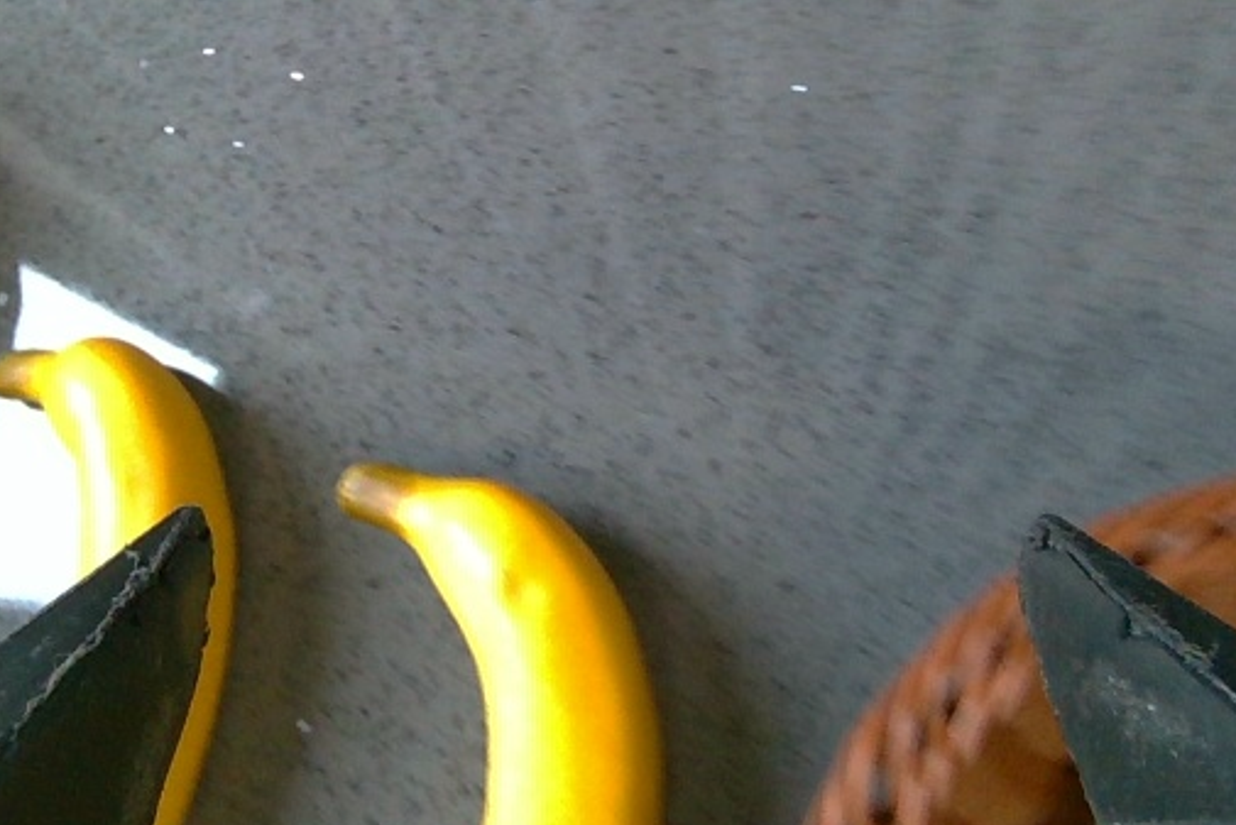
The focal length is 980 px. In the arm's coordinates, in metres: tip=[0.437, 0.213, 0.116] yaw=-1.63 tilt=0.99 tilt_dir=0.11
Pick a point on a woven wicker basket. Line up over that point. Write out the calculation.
Woven wicker basket: at (953, 799)
Going straight down, the gripper lands at: (712, 682)
Offset right in the image: about 0.043 m
Offset up in the image: about -0.025 m
Image right, in the arm's axes = (cos(yaw), sin(yaw)) = (cos(-1.63), sin(-1.63)) = (-0.059, -0.998)
Image up, in the arm's axes = (-sin(yaw), cos(yaw)) = (0.998, -0.059)
Move = offset right * image right + offset up * image up = 0.043 * (-0.059, -0.998) + (-0.025) * (0.998, -0.059) = (-0.027, -0.041) m
Target = tip + move = (0.437, 0.213) + (-0.027, -0.041) = (0.410, 0.172) m
Length of the move = sqrt((-0.027)^2 + (-0.041)^2) = 0.049 m
Lined up already (within 0.02 m)? 0.049 >= 0.02, so no
